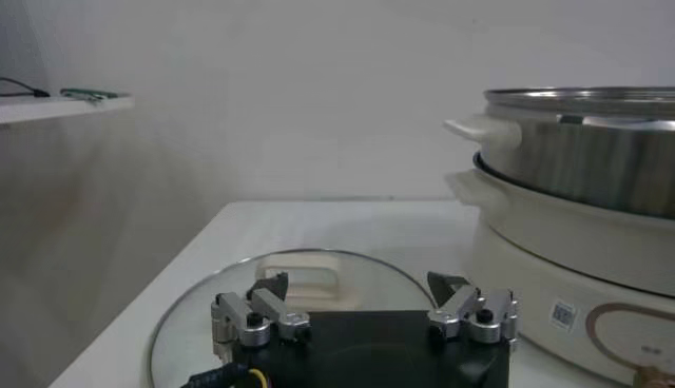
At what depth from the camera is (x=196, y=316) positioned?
0.363m

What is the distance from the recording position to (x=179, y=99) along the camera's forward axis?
65.0cm

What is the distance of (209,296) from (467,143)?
51.8 centimetres

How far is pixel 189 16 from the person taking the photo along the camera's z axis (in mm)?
601

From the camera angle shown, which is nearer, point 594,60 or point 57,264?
point 594,60

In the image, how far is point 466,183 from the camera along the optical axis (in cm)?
34.6

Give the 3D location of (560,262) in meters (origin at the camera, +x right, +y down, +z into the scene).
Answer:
(0.174, 0.051, 0.273)

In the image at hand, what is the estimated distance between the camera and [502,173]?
0.315 metres

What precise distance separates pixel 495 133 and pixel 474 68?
38.3 centimetres

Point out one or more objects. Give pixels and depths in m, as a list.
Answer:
- steamer (591, 158): 0.238 m
- cover (201, 315): 0.364 m

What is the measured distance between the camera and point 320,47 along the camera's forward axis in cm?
61.0

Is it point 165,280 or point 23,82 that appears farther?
point 23,82

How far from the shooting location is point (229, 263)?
469mm

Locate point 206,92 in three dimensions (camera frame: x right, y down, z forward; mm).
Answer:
(-251, -196, 644)

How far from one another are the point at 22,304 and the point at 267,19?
0.880 metres

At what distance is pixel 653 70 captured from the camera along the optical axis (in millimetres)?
602

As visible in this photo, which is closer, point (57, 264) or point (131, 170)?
point (131, 170)

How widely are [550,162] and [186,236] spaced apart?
70.2 cm
